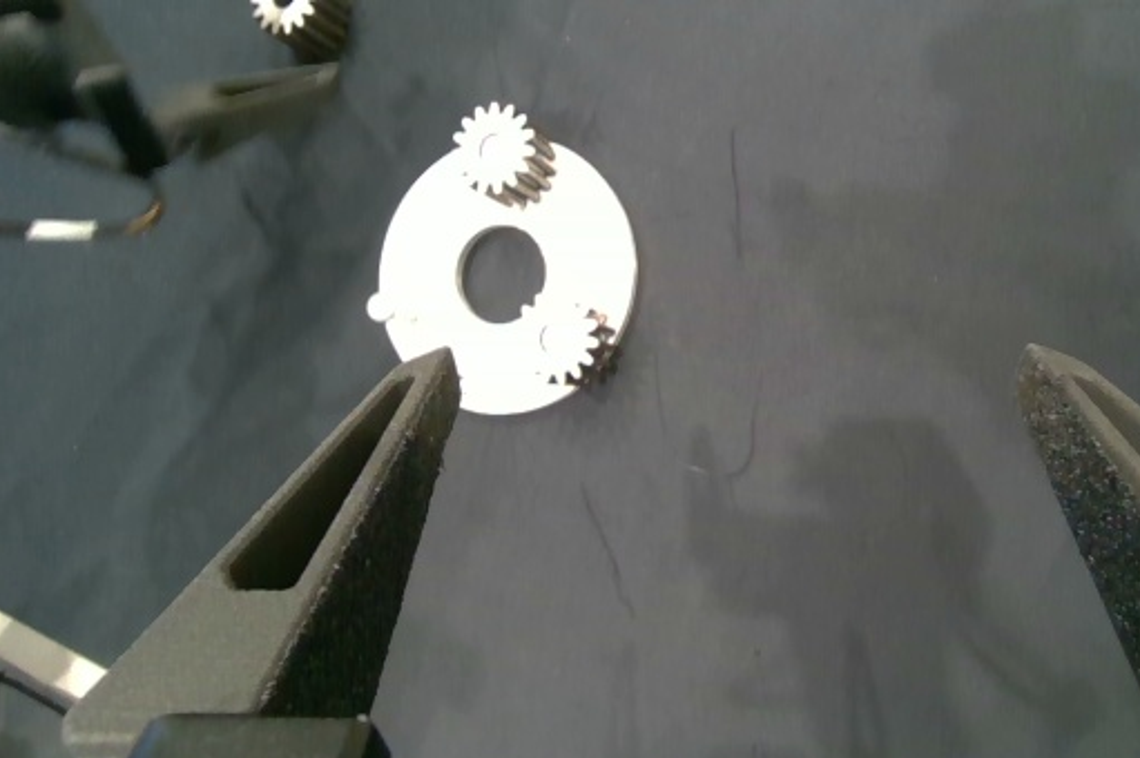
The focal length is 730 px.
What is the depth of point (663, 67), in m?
0.346
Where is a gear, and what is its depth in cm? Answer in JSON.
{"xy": [509, 154], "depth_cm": 32.9}
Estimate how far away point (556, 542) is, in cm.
35.9
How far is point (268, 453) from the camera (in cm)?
40.2
